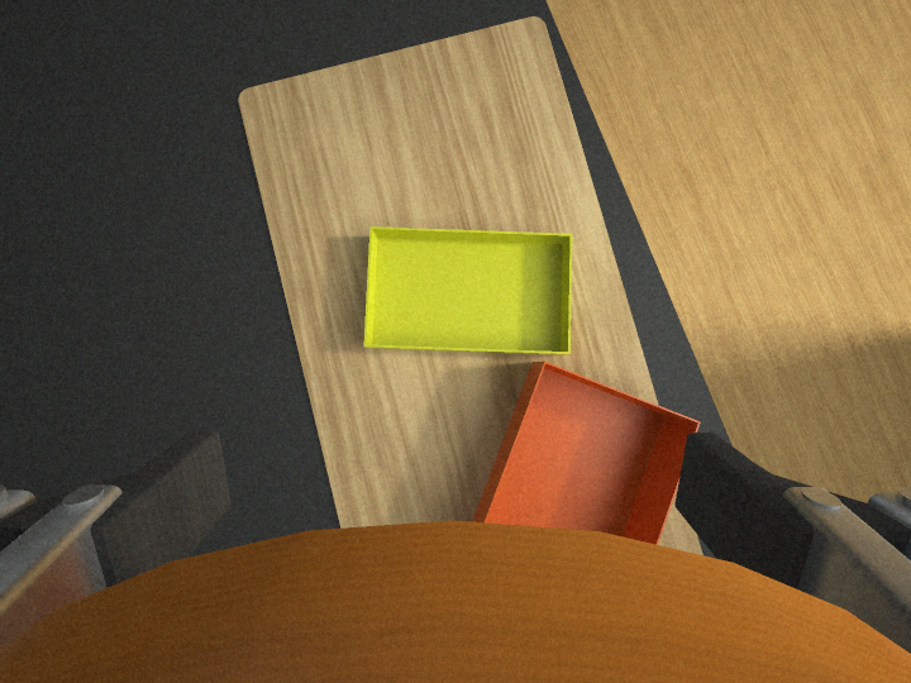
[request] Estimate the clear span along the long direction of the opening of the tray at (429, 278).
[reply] Around 204mm.
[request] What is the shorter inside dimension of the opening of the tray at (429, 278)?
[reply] Around 120mm.
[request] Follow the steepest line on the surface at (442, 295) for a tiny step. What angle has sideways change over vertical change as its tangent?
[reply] Around 90 deg.
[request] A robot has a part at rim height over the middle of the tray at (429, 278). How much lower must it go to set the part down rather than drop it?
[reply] Around 28mm.
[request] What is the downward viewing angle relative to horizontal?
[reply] Around 86 deg.
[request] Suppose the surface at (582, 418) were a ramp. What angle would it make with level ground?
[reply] Around 0 deg.
